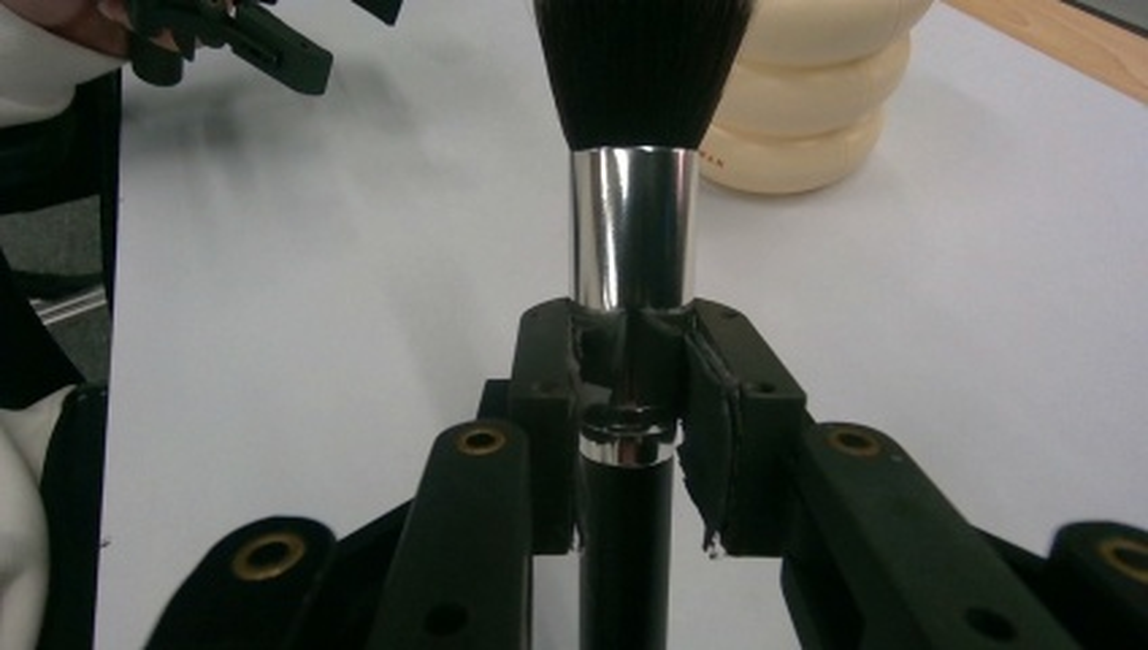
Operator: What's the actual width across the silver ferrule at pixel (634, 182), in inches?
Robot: 0.7 in
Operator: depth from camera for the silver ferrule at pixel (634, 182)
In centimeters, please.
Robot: 8.9 cm
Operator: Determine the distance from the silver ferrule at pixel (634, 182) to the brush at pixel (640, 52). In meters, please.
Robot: 0.018 m
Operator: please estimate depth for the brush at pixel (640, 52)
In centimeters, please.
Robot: 8.0 cm
